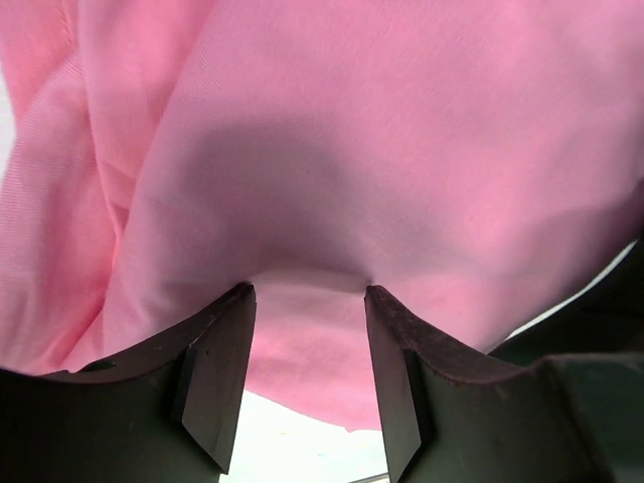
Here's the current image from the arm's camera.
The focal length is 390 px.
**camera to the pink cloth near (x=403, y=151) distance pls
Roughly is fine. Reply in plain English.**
The distance between the lens and the pink cloth near (x=403, y=151) is 12 cm.

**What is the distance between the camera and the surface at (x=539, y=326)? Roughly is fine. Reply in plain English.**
Looking through the camera, the surface at (x=539, y=326) is about 18 cm away.

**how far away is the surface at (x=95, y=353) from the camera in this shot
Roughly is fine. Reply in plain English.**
Relative to the camera, the surface at (x=95, y=353) sits at a depth of 14 cm.

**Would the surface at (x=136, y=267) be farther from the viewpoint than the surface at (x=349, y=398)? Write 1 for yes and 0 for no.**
0

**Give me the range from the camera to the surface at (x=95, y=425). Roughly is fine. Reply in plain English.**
In this image, the depth of the surface at (x=95, y=425) is roughly 5 cm.

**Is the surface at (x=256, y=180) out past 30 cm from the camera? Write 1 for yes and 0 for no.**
0

